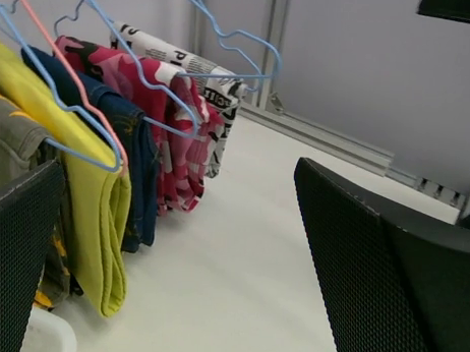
Which way must the camera pan, left or right, for the navy cloth at <124, 117> to leave the frame without ever passing the middle?
A: left
B: right
-> B
To set a sponge in the opposite half of the image from the part of the navy cloth at <124, 117>, should the robot put it in the left or right half?
A: right
B: left
-> A
